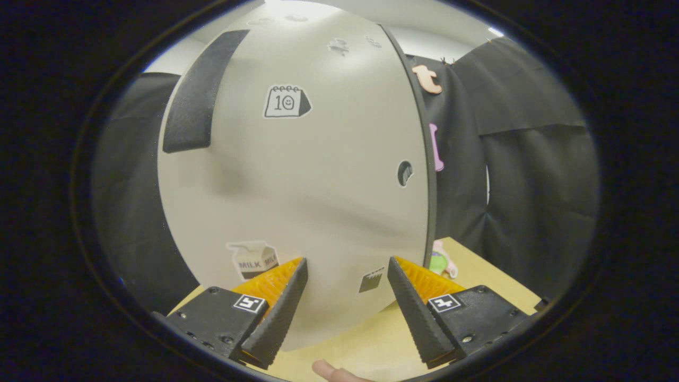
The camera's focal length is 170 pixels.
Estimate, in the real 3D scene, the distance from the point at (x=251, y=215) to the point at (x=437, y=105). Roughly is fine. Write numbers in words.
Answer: One thousand sixty-nine millimetres.
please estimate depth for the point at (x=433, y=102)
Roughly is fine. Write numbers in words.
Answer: Seven hundred fifty-five millimetres.
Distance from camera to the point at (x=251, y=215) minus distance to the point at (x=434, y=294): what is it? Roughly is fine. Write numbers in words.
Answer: Forty-four millimetres.
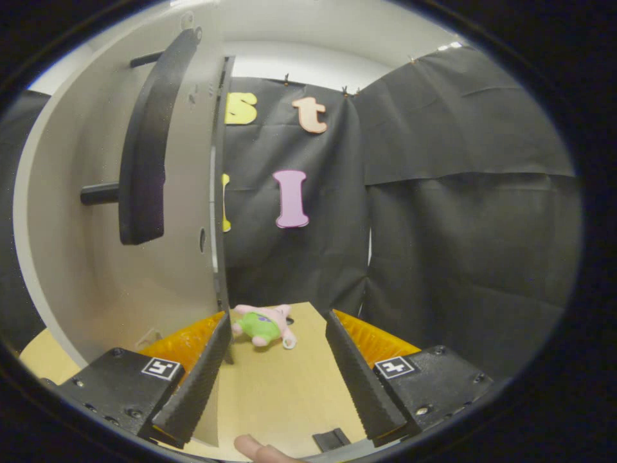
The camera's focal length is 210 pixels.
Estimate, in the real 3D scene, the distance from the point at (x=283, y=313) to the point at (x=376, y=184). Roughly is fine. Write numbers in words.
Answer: Seven hundred ninety-five millimetres.
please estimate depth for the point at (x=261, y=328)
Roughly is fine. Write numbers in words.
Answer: Five hundred forty-four millimetres.
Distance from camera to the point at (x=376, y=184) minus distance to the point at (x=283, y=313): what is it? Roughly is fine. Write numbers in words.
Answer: Two hundred fifty-four millimetres.
